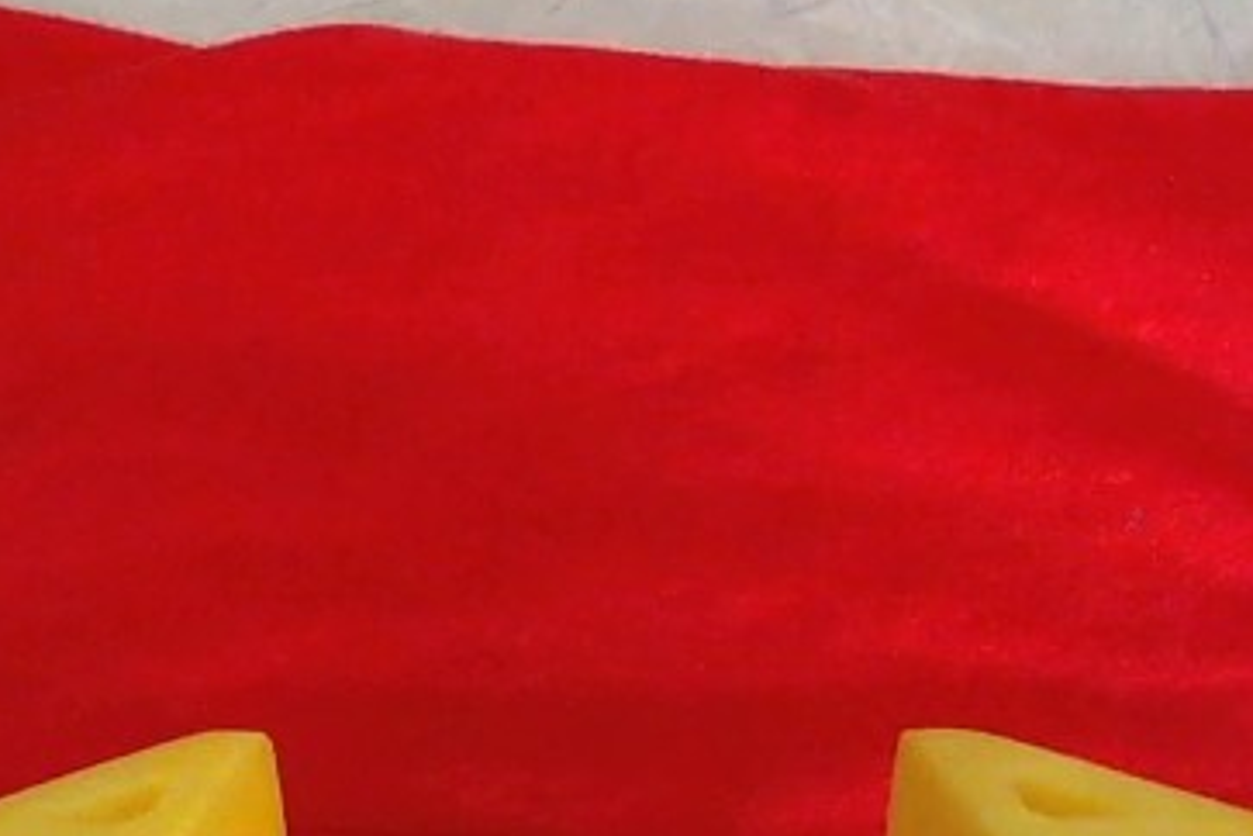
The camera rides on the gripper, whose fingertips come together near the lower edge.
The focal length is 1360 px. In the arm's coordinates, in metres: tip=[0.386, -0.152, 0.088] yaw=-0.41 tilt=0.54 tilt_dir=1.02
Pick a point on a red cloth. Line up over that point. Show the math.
Red cloth: pixel (574, 440)
Going straight down, the gripper lands at: (535, 644)
Offset right in the image ≈ 0.005 m
Offset up in the image ≈ 0.024 m
Image right, in the arm's axes = (cos(yaw), sin(yaw)) = (cos(-0.41), sin(-0.41)) = (0.917, -0.399)
Image up, in the arm's axes = (-sin(yaw), cos(yaw)) = (0.399, 0.917)
Move = offset right · image right + offset up · image up = 0.005 · (0.917, -0.399) + 0.024 · (0.399, 0.917) = (0.014, 0.020) m
Target = tip + move = (0.386, -0.152) + (0.014, 0.020) = (0.400, -0.132) m
Length of the move = √(0.014² + 0.020²) = 0.024 m
Lined up already (within 0.02 m)? 0.024 ≥ 0.02, so no
